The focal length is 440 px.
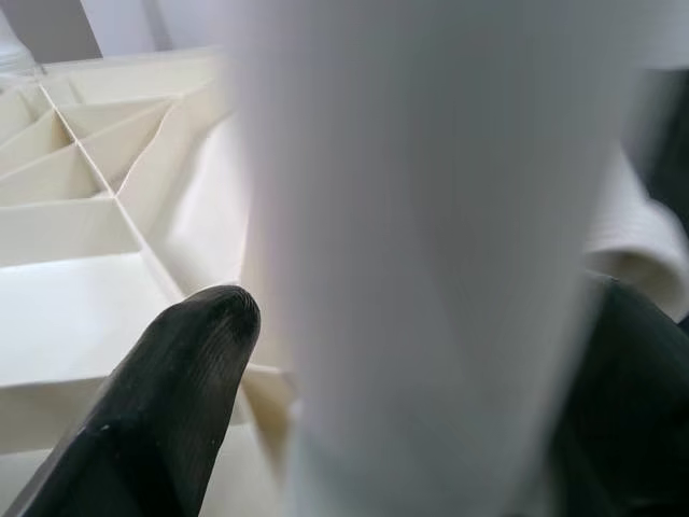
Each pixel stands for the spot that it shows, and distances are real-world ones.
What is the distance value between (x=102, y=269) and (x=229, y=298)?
0.136 meters

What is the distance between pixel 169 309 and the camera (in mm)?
76

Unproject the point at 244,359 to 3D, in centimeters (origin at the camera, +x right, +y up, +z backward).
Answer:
(-2.1, -2.2, -9.0)

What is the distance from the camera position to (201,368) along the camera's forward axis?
0.229ft

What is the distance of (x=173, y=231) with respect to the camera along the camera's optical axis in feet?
0.696

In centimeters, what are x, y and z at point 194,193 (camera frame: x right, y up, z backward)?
(-8.5, 3.3, -24.5)

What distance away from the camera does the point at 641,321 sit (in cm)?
6.7

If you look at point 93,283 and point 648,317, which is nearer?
point 648,317

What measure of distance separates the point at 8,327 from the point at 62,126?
190 millimetres

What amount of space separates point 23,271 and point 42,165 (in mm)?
96

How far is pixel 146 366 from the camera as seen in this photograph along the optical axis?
63mm

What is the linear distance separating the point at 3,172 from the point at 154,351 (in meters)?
0.255

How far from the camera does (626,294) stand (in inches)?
2.82

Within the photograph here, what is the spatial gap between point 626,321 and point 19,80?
0.481 metres

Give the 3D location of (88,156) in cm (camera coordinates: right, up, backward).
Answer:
(-15.8, 5.9, -26.7)

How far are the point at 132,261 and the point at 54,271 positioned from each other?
0.107 ft

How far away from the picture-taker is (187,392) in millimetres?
65

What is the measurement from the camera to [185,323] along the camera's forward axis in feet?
0.236

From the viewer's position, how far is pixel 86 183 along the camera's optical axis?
0.833 feet
